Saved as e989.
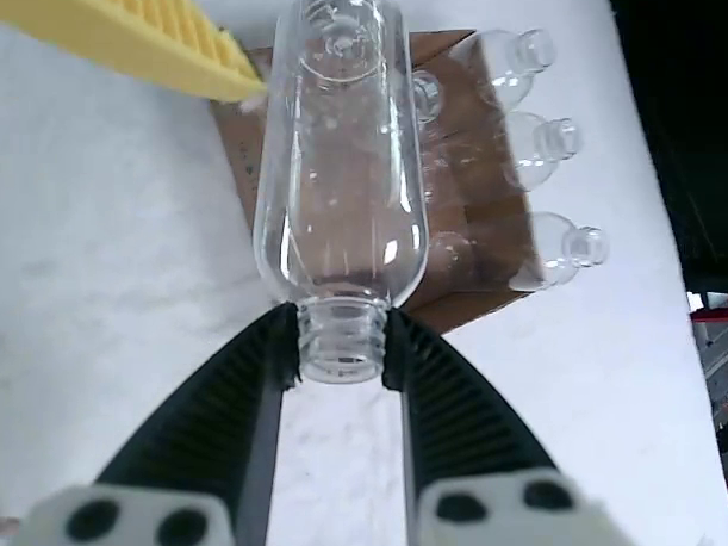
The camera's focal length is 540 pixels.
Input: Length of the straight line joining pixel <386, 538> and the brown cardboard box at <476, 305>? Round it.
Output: 15 centimeters.
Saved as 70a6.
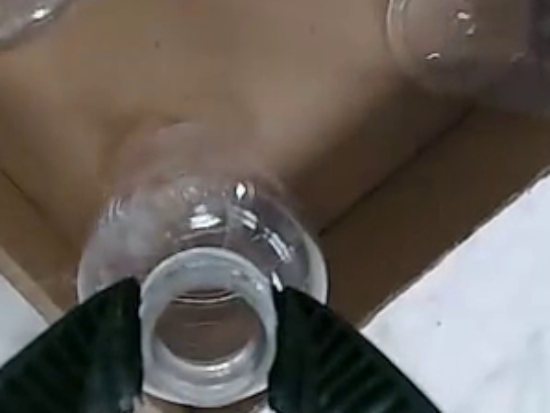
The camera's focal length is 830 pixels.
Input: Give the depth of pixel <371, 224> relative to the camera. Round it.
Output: 24 centimeters.
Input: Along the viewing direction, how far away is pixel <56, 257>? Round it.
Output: 22 centimeters.
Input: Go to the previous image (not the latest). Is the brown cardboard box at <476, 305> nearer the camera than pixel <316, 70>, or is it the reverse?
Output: Pixel <316, 70>.
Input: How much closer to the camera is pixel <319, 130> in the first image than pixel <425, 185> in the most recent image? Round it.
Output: 8 centimeters.
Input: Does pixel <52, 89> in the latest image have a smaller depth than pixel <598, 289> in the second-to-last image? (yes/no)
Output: Yes.
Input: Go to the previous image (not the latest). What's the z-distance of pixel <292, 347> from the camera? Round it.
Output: 13 centimeters.
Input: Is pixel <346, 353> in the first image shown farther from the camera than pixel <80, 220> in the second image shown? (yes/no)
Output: No.
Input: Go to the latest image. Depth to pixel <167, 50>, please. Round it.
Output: 23 centimeters.
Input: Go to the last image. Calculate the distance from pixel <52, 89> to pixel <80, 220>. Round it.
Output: 4 centimeters.
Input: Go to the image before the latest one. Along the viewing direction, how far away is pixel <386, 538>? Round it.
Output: 33 centimeters.
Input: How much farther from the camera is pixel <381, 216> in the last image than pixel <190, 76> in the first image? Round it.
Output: 11 centimeters.
